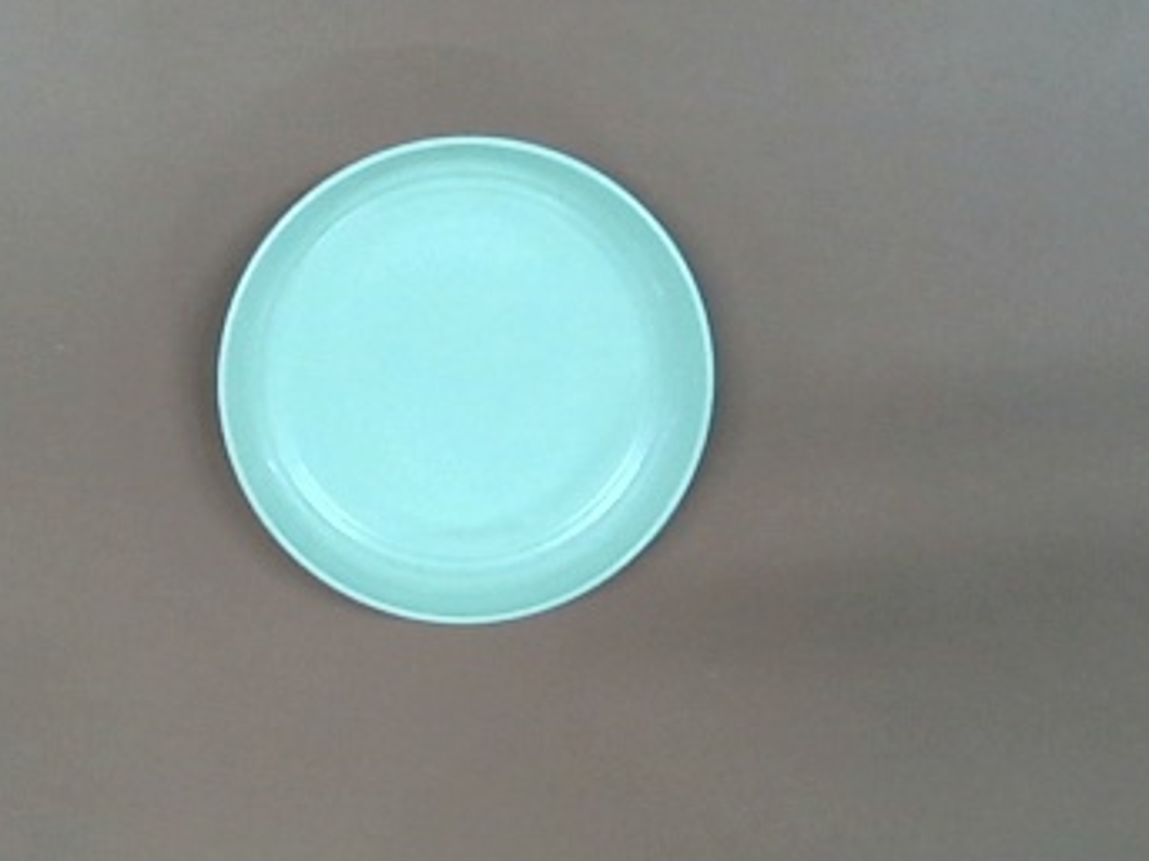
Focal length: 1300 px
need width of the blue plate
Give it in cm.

19.7cm

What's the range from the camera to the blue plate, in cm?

53.5cm

